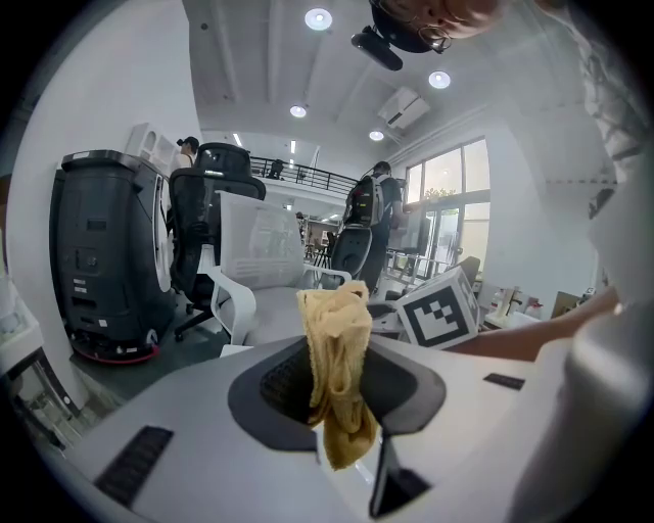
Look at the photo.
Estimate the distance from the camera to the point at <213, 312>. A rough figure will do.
Somewhere near 518 mm.
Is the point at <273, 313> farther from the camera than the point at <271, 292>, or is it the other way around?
The point at <271, 292> sits farther back.
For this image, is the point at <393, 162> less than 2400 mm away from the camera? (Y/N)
N
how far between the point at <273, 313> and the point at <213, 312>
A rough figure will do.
264 mm or so.
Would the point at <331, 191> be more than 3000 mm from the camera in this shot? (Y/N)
Y
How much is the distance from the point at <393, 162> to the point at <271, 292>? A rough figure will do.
Best guess: 6723 mm.
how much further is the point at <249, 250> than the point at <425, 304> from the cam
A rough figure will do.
Something like 498 mm.
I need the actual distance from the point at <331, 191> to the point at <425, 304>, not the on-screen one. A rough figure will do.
It's about 6120 mm.
